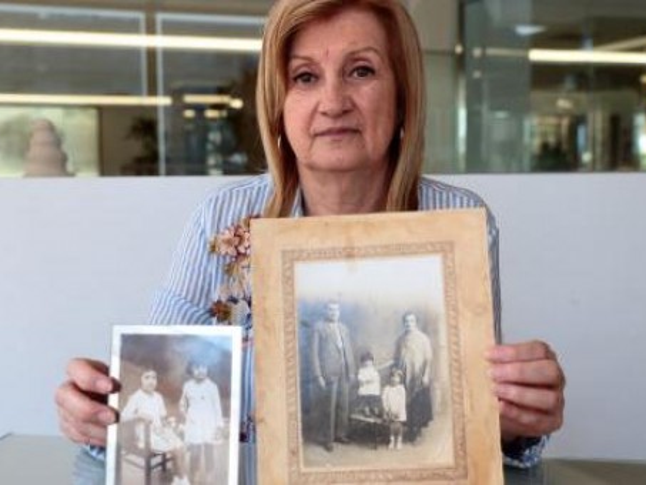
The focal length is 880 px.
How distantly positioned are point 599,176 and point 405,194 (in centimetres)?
168

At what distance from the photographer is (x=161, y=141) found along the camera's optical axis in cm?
329

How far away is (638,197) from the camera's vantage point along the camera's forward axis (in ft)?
9.12

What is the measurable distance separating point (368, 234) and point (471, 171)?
2.23 m

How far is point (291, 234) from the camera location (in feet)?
3.00

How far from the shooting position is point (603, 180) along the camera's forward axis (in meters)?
2.79

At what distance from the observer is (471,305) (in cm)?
89

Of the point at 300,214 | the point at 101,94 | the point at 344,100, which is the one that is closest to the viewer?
the point at 344,100

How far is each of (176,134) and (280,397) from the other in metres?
2.55

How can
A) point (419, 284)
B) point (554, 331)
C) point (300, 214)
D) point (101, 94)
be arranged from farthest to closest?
point (101, 94) → point (554, 331) → point (300, 214) → point (419, 284)

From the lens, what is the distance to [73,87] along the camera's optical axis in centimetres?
338

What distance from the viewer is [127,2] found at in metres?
3.34

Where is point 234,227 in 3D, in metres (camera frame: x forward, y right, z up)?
(1.34, -0.13, 0.02)

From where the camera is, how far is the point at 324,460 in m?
0.87

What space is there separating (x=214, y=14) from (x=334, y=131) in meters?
2.41

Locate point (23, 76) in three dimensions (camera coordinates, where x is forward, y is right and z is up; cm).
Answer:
(329, -112, 62)

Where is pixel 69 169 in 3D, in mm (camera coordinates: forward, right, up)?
(3004, -866, 251)

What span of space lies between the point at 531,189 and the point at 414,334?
1.98 metres

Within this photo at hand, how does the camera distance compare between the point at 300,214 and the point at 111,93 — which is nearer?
the point at 300,214

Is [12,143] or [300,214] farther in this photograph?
[12,143]

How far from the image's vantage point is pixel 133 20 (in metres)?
3.38

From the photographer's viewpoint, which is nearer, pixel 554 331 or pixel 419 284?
pixel 419 284

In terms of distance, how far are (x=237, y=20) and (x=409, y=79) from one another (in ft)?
7.56
